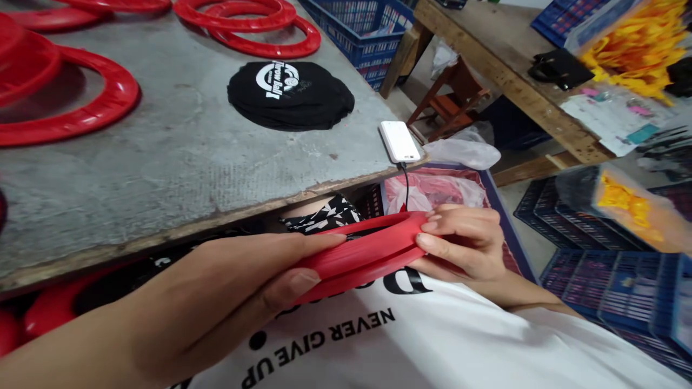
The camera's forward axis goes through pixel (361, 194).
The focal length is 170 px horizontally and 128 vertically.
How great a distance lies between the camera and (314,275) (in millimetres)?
96

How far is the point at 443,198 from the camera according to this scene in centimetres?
90.3

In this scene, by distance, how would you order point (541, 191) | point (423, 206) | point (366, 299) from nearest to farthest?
point (366, 299) < point (423, 206) < point (541, 191)

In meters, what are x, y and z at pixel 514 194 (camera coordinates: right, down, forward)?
(1.277, -0.001, 1.426)

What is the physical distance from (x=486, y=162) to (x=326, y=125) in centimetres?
71.9

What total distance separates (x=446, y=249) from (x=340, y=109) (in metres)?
0.436

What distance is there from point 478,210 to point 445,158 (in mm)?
783

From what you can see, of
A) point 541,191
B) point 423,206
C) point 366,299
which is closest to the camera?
point 366,299

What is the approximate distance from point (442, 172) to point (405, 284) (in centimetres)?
86.1

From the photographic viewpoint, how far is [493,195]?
828 mm

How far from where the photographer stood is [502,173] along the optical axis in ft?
3.344

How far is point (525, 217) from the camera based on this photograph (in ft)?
4.240

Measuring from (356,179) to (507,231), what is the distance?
83.4 cm

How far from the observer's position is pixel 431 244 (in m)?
0.129

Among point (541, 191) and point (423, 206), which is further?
point (541, 191)

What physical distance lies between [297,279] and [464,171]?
103.7cm

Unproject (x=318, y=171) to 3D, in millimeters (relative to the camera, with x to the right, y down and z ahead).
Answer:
(-90, -62, 356)

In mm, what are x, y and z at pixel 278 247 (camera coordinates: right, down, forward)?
(-50, 42, 102)

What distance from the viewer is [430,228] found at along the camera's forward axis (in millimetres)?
143

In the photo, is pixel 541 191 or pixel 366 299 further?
pixel 541 191

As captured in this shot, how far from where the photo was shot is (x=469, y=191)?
2.826ft

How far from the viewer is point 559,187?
3.818ft
